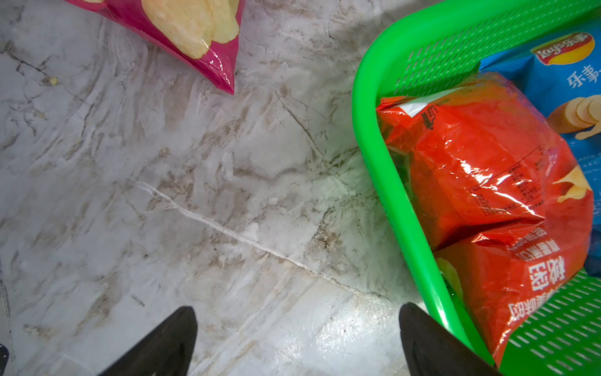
The sideways correction needed to align the end effector with the basket located at (x=383, y=182) is 5.6 centimetres to the right.
Measured from the fingertips in the gripper frame, the larger magenta-pink bag located at (x=208, y=55) lies 8.1 centimetres to the left, 10.8 centimetres up and 16.4 centimetres forward.
In the wrist view, the vertical jog that puts the tool tip in line with the basket located at (x=383, y=182) is 3.4 centimetres up.
Depth-wise, along the approach, the basket located at (x=383, y=182) lies in front of the fingers by 6.2 centimetres.
